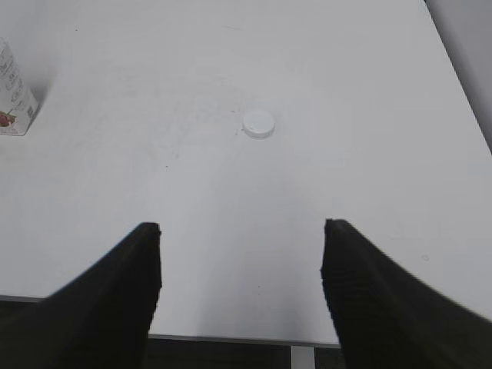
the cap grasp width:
1.6 inches
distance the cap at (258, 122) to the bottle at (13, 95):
10.8 inches
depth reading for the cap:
18.4 inches
